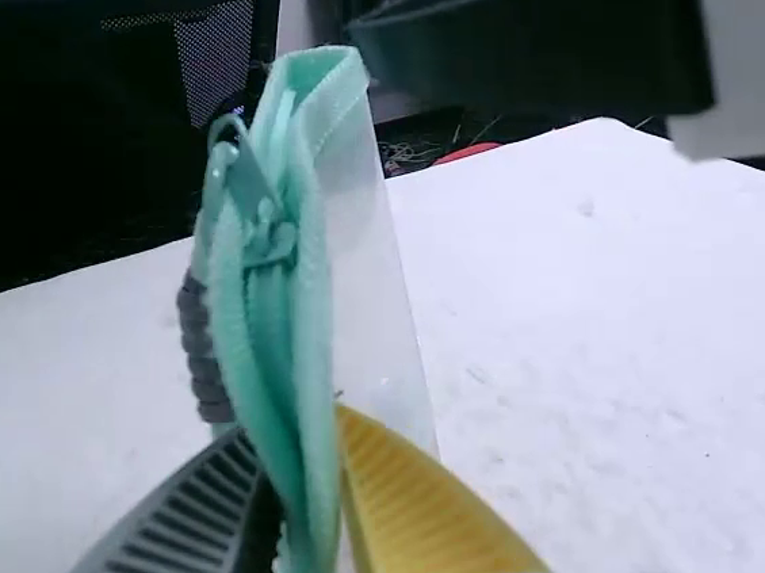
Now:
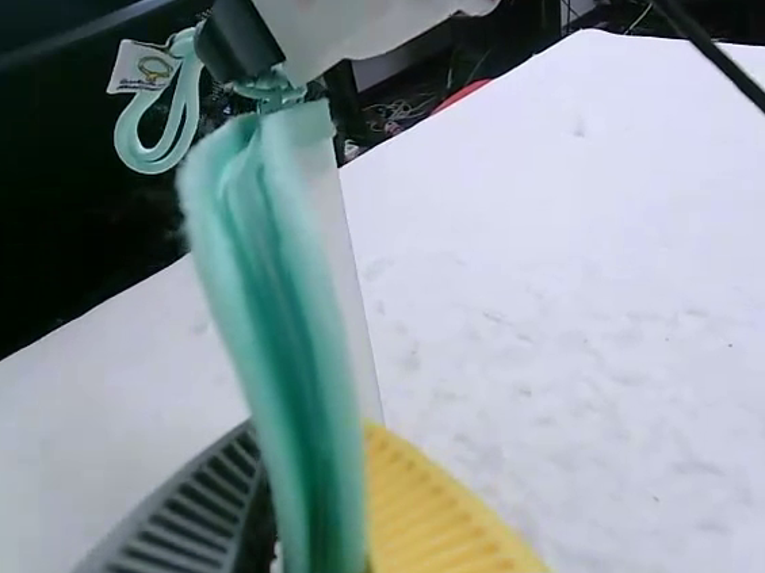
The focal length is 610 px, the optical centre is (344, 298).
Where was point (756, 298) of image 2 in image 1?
[740, 409]
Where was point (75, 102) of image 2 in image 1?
[89, 72]
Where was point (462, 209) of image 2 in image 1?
[460, 261]
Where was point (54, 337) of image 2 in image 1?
[14, 304]
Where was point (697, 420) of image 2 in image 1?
[671, 521]
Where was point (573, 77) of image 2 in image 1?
[584, 160]
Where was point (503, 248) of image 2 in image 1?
[496, 308]
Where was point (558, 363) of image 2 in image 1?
[538, 435]
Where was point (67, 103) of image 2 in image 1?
[81, 71]
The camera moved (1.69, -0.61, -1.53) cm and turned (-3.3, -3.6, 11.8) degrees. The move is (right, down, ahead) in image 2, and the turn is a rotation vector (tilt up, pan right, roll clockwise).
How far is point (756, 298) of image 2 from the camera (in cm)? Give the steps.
Match in image 1: (740, 409)
Lens distortion: small
With the camera's turn undone = (740, 409) rotated by (3.3, 3.6, -11.8) degrees = (806, 287)
Disparity in x = 806 - 756 = 50 px
Pixels from centre = 806 - 344 = 462 px
Depth = (focal length * move right - pixels from centre * move ahead) / disparity = (610 * 1.69 - 462 * (-1.53)) / 50 = (1030.9 - (-706.86)) / 50 = 1737.76 / 50 = 34.8 cm
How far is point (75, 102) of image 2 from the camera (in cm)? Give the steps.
Match in image 1: (89, 72)
Lens distortion: small
With the camera's turn undone = (89, 72) rotated by (3.3, 3.6, -11.8) degrees = (84, 91)
Disparity in y = 91 - 102 = -11 px
Pixels from centre = 91 - 298 = -207 px
Depth = (focal length * move down - pixels from centre * move ahead) / disparity = (610 * (-0.61) - (-207) * (-1.53)) / (-11) = (-372.1 - 316.71) / (-11) = -688.81 / (-11) = 62.6 cm
